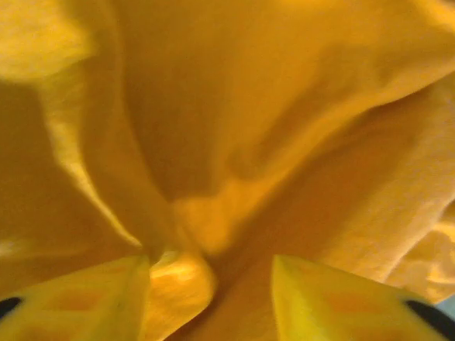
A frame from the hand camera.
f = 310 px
Prompt: Measure the gap from the fingertips to the yellow cloth near (212, 122).
Response: roughly 4.4 cm

